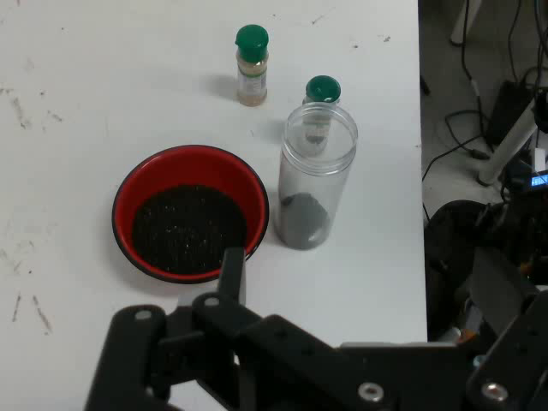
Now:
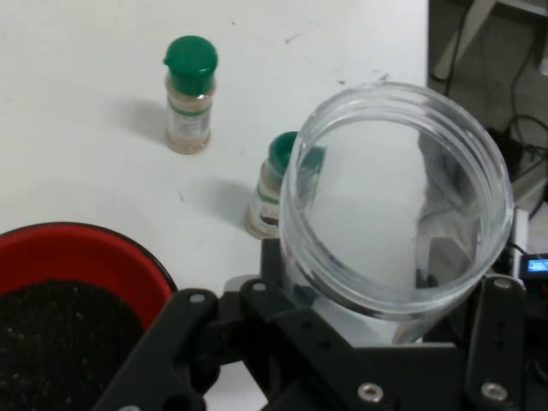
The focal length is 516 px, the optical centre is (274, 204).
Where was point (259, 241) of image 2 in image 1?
[305, 157]
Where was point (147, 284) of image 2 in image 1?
[240, 178]
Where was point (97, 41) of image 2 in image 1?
[183, 38]
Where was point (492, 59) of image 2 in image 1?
[504, 20]
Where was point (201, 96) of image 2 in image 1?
[259, 62]
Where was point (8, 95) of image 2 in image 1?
[133, 80]
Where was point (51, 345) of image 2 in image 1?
[190, 215]
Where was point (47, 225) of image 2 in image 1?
[178, 147]
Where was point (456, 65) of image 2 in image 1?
[471, 29]
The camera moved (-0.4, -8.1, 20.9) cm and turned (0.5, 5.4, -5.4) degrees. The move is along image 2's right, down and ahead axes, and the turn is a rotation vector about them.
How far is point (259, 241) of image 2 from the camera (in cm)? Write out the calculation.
Match in image 1: (305, 157)
Lens distortion: small
Without the rotation = (305, 157) rotated by (-0.5, -5.4, 5.4) degrees = (260, 162)
Shift in y = 162 - 241 = -79 px
Pixels from centre = 162 - 204 = -42 px
Depth = (focal length × move down - pixels from centre × move ahead) / shift = (516 × (-8.1) - (-42) × 20.9) / (-79) = (-4179.6 - (-877.8)) / (-79) = -3301.8 / (-79) = 41.8 cm
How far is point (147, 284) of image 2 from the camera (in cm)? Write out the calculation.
Match in image 1: (240, 178)
Lens distortion: small
Without the rotation = (240, 178) rotated by (-0.5, -5.4, 5.4) degrees = (193, 177)
Shift in y = 177 - 284 = -107 px
Pixels from centre = 177 - 204 = -27 px
Depth = (focal length × move down - pixels from centre × move ahead) / shift = (516 × (-8.1) - (-27) × 20.9) / (-107) = (-4179.6 - (-564.3)) / (-107) = -3615.3 / (-107) = 33.8 cm
